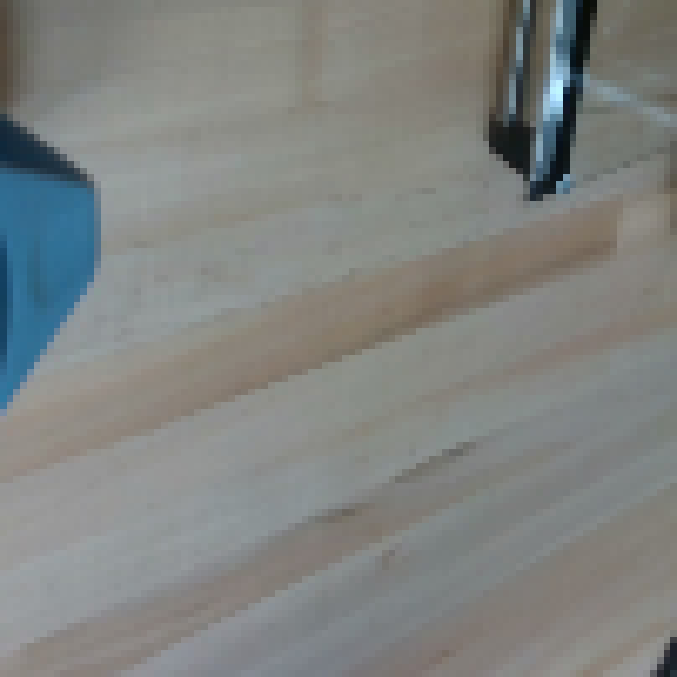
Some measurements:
point (157, 43) to point (593, 16) straight line (cm) ... 21.7
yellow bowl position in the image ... Not in this picture
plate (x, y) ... No plate in this image
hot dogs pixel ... Not visible
